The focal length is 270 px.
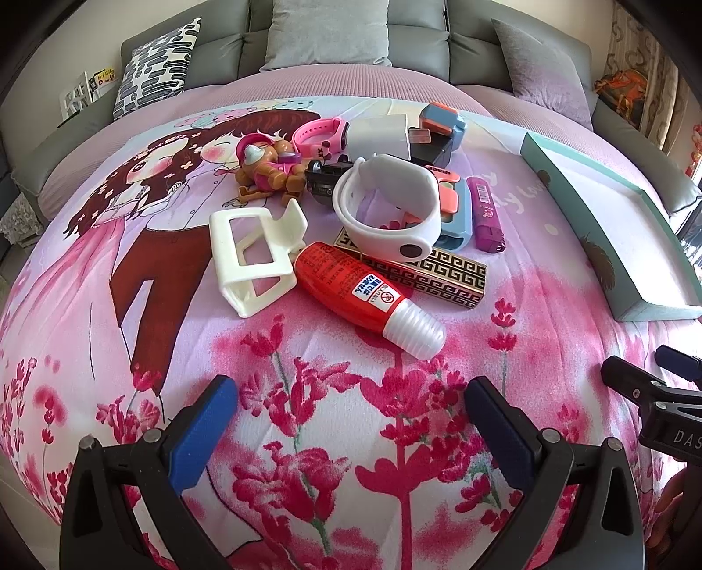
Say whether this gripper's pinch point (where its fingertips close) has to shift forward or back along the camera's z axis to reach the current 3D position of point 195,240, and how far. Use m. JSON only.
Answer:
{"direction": "forward", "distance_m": 0.020}

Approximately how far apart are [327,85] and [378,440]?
22.37 inches

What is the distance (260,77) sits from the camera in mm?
497

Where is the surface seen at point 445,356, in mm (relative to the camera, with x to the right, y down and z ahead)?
(43, 24, 113)

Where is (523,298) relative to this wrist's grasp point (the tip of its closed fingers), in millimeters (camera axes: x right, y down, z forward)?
(99, -37, 1)

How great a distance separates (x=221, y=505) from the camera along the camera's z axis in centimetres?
7.3

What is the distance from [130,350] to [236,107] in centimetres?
39.8

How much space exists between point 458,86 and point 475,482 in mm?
1099

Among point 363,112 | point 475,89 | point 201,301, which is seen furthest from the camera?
point 475,89

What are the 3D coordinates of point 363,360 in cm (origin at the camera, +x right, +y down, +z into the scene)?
(0.6, 2.5, 11.2)

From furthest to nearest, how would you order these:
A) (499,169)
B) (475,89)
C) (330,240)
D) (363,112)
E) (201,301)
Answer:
(475,89) → (363,112) → (499,169) → (330,240) → (201,301)

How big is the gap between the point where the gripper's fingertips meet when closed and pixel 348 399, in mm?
29

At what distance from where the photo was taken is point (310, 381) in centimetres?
10.6

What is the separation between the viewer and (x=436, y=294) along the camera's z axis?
5.16 inches

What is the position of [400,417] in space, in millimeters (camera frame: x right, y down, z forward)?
(20, 45, 97)

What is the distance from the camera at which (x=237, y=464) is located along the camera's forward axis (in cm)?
8.4

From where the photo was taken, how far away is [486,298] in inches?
5.19

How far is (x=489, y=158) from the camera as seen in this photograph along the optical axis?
8.82 inches

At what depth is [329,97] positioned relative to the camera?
0.321m

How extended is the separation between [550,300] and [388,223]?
0.370ft

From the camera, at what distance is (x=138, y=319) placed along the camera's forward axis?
0.118 meters

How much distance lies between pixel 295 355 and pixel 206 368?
0.042 m

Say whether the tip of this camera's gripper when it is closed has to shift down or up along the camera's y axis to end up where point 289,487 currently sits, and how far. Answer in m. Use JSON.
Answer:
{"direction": "down", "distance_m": 0.033}

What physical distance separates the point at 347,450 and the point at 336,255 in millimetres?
83

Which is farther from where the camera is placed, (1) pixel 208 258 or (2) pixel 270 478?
(1) pixel 208 258

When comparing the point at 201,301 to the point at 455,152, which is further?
the point at 455,152
